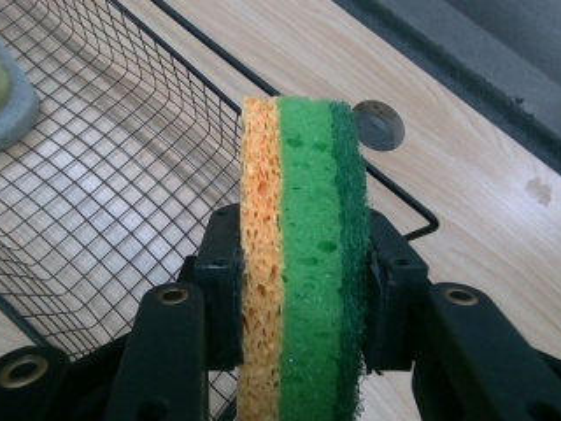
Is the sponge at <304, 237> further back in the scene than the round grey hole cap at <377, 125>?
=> no
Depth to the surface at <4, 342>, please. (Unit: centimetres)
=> The camera is 20.9 cm from the surface at <4, 342>.
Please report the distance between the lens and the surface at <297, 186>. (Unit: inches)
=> It's 3.2 in away.
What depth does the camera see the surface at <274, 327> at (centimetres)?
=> Looks like 7.7 cm.
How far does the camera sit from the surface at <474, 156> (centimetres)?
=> Estimated at 33.3 cm.
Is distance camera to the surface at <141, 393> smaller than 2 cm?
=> no
